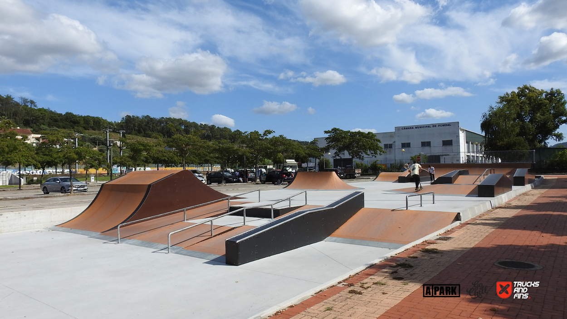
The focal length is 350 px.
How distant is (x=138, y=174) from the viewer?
14.8 metres

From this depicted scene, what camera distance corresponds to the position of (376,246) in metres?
7.80

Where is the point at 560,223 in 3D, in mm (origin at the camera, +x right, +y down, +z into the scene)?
(7195, 1659, 9164)

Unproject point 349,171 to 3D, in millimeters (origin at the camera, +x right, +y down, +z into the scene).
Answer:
(8009, 1486, 42875)

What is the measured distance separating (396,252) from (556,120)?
55.7 metres

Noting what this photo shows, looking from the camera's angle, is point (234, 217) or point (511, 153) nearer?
point (234, 217)

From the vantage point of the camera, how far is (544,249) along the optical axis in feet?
21.5

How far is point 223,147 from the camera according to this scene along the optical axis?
43875mm

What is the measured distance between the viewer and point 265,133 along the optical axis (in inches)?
1831

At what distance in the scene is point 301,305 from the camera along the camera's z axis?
177 inches

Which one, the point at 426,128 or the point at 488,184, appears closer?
the point at 488,184

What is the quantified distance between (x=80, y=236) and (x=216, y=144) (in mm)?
35498

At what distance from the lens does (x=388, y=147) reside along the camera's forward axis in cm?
6488

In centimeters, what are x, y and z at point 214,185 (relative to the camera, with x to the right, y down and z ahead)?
(-704, 265, 3619)

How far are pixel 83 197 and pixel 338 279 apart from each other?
21771 millimetres

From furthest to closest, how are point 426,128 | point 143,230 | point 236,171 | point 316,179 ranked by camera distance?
point 426,128 → point 236,171 → point 316,179 → point 143,230

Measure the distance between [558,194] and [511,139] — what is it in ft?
92.3

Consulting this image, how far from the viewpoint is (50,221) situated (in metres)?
12.5

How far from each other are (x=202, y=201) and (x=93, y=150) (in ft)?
86.9

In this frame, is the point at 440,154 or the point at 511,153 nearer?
the point at 511,153

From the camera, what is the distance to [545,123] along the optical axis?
47938 millimetres

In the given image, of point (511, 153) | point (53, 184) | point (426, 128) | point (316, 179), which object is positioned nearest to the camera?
point (316, 179)

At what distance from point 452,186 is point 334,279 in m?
12.8
